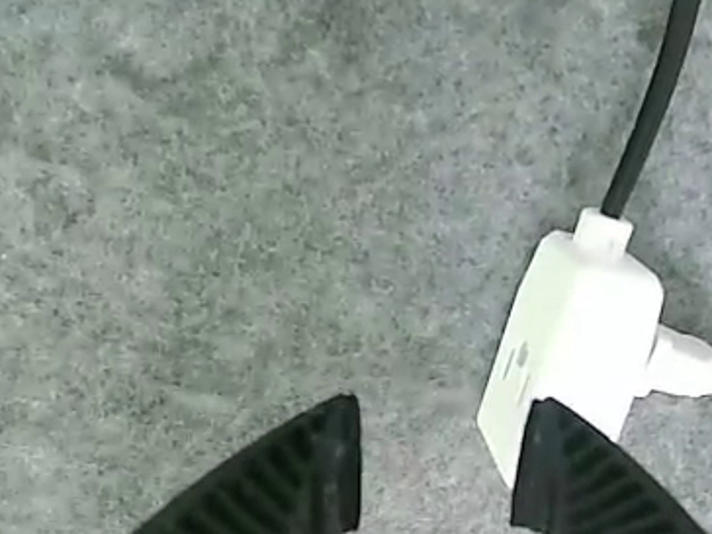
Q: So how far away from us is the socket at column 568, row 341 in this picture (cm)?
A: 16.8
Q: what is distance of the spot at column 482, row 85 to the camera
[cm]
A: 18.0
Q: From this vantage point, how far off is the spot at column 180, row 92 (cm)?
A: 18.6
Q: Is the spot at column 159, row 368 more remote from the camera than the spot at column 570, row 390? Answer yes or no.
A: yes
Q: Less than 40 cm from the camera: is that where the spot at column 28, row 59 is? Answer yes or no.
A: yes
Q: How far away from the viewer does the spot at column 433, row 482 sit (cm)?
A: 21.1
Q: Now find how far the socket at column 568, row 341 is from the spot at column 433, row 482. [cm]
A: 6.2
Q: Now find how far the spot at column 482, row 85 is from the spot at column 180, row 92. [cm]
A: 6.2
